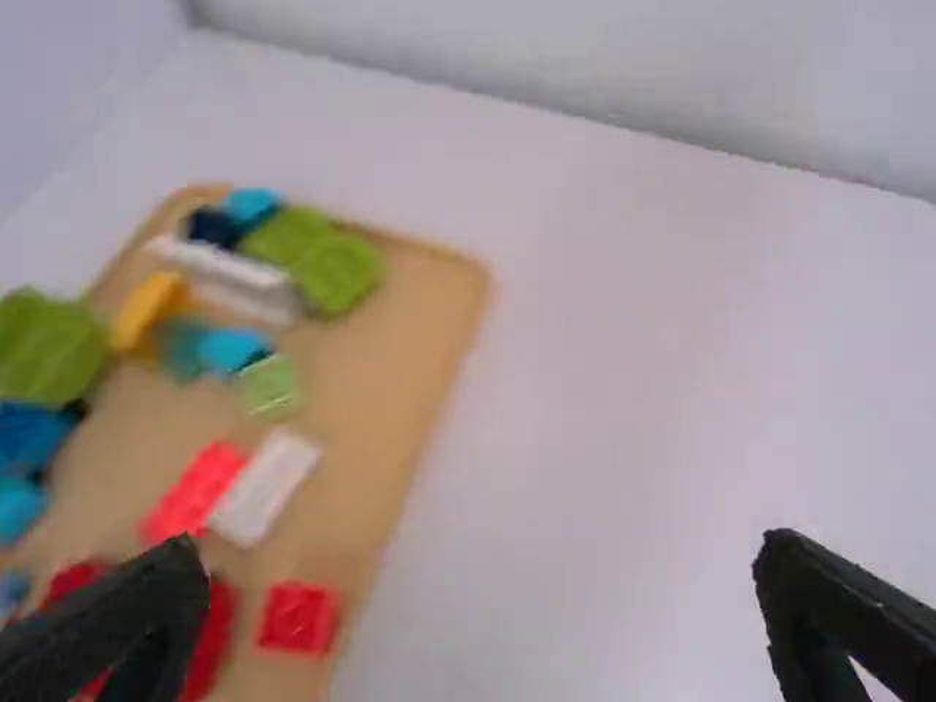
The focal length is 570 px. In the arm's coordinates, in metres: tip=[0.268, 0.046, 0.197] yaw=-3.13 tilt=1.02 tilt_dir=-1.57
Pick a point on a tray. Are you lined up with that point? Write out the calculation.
Tray: at (383, 424)
Where the gripper would land, going straight down: (480, 668)
Error right in the image ~ -0.059 m
Error up in the image ~ 0.135 m
Image right, in the arm's axes = (cos(yaw), sin(yaw)) = (cos(-3.13), sin(-3.13)) = (-1.000, -0.012)
Image up, in the arm's axes = (-sin(yaw), cos(yaw)) = (0.012, -1.000)
Move = error right * image right + error up * image up = -0.059 * (-1.000, -0.012) + 0.135 * (0.012, -1.000) = (0.061, -0.134) m
Target = tip + move = (0.268, 0.046) + (0.061, -0.134) = (0.329, -0.088) m
Length of the move = sqrt(0.061**2 + (-0.134)**2) = 0.147 m
Lined up (within 0.02 m)? 0.147 >= 0.02, so no
